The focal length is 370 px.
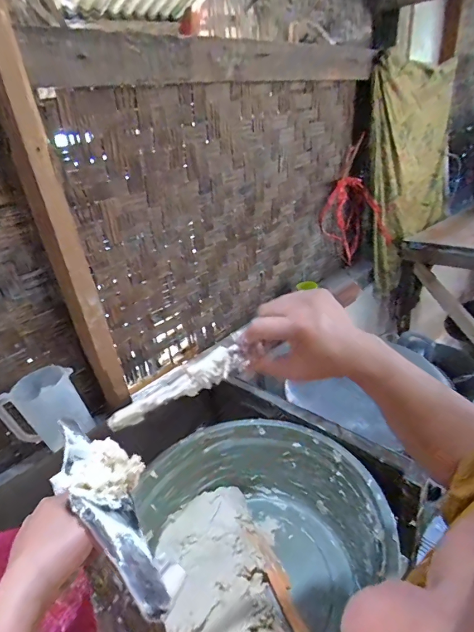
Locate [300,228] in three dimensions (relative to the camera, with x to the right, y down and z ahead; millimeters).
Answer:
(228, -311, 1311)

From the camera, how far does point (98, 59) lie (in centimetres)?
68.2

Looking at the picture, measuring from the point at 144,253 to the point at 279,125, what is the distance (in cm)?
59.8

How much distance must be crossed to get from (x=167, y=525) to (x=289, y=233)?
0.958 metres

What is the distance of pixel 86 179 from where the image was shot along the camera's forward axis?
0.768 metres

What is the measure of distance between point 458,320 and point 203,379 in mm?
1457

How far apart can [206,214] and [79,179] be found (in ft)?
1.186

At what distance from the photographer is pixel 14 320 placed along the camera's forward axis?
731 mm

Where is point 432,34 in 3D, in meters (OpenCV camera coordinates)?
(0.800, -1.153, 1.503)

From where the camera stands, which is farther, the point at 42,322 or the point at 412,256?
the point at 412,256

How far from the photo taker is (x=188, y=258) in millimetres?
1029

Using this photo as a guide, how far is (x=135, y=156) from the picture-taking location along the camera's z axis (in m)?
0.826

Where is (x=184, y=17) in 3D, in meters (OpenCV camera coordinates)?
(-0.273, -1.561, 1.921)

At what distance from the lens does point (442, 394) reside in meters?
0.351

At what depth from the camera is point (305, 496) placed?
2.359 feet

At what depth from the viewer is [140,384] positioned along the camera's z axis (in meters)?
1.017

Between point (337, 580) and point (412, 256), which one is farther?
point (412, 256)

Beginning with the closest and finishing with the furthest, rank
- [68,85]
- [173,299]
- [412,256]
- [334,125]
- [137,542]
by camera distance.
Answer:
[137,542]
[68,85]
[173,299]
[334,125]
[412,256]

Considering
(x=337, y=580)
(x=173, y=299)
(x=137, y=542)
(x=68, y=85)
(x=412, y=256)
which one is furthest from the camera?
(x=412, y=256)

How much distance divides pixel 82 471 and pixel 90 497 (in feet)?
0.086

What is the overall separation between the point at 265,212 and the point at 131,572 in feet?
3.552

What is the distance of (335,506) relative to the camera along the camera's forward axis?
66.3cm
